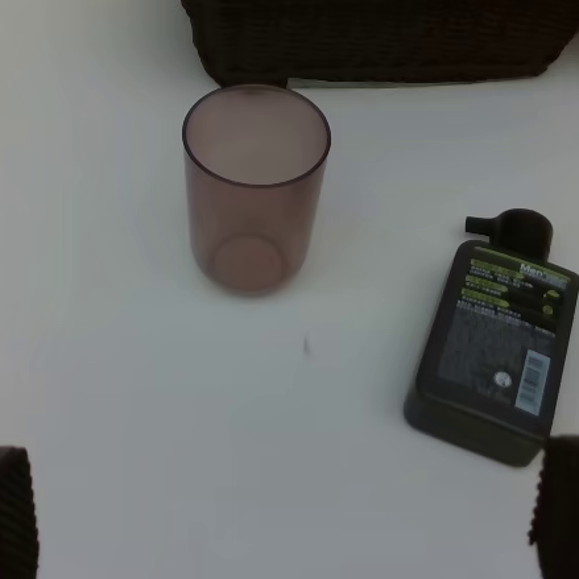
Operator: Would denying that the cup is to the right of the dark bottle at x=499, y=339 be a mistake?
Robot: no
Operator: Suppose the robot spins its wrist half a turn around the camera's viewing axis. Would the cup then appear left or right of the dark bottle at x=499, y=339?
Robot: right
